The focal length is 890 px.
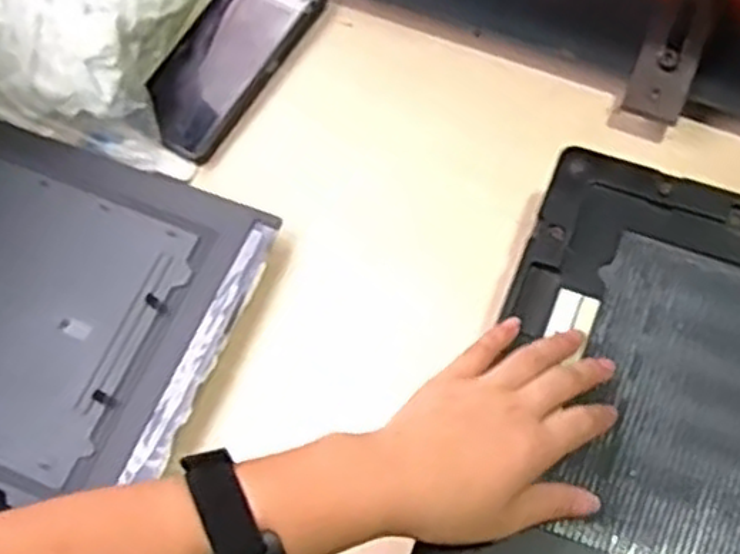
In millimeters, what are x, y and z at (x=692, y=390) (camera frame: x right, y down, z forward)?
(182, 64, 482)

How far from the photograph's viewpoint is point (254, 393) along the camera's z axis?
23.35 inches

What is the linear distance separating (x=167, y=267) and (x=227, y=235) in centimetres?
4.2

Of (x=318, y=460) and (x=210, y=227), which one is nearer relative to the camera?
(x=318, y=460)

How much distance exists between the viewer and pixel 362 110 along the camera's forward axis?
0.66m

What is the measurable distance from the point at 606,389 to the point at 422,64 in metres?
0.29

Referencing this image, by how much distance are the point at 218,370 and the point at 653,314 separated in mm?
276

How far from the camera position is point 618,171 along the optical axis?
53.1 centimetres

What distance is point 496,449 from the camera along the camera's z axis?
0.42m

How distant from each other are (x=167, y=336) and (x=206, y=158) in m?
0.14

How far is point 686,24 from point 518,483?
0.34 meters

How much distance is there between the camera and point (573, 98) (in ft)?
2.08

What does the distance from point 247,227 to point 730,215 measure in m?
0.31

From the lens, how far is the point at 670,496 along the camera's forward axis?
463mm

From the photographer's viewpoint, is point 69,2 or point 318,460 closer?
point 318,460

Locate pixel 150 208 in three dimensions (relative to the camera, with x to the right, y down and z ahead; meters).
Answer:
(-0.140, -0.041, 0.637)

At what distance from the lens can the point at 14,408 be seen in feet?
1.93

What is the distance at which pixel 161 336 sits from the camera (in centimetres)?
59.0

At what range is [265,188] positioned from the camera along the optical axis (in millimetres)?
647

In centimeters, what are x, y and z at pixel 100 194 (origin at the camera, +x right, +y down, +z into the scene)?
(-17.2, -5.0, 64.2)
